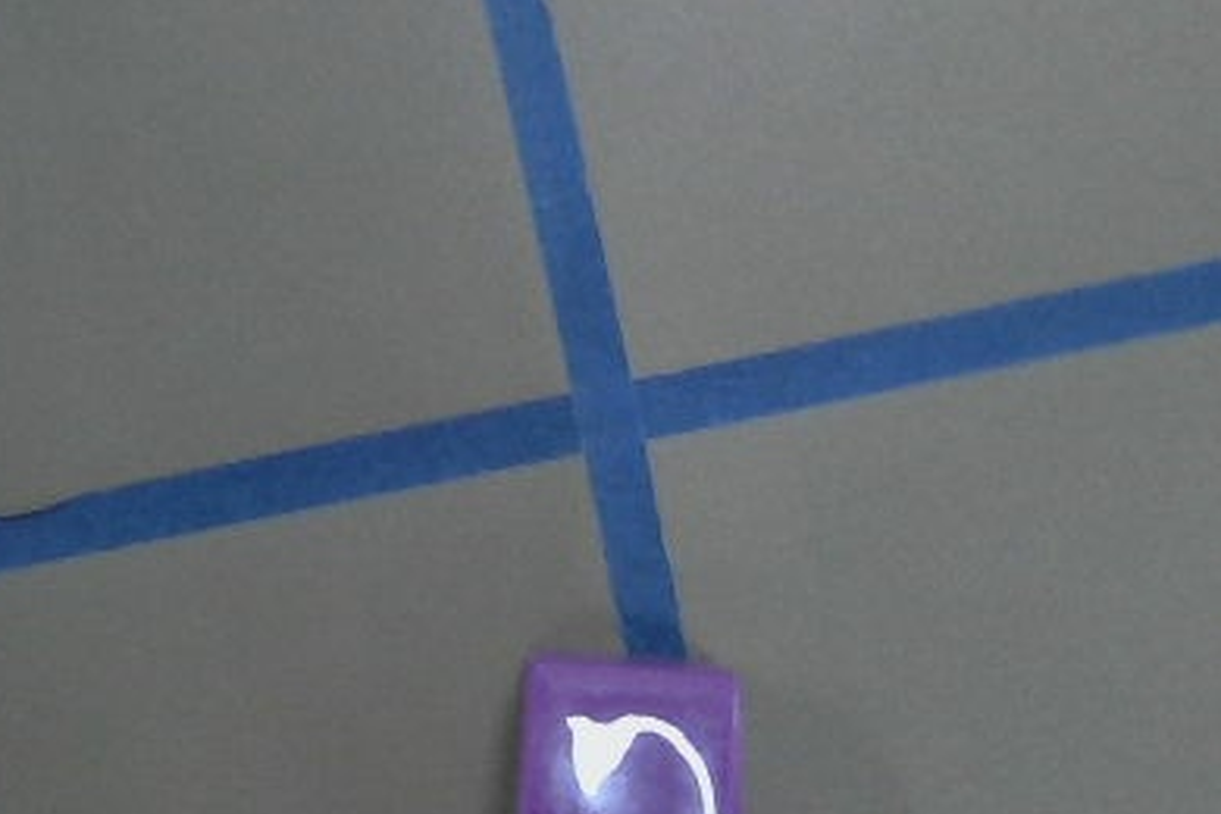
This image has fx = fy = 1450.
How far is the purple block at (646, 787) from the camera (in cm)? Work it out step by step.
Actual size ≈ 3.1 cm
Edges: (522, 781), (741, 792)
Apparent size = √((741 - 522)² + (792 - 781)²) = 219 px
Depth = focal length × actual size / apparent size = 1450 × 3.1 / 219 = 20.5 cm
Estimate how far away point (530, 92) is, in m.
0.23
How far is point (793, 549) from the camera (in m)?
0.23
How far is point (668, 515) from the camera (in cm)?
23.3
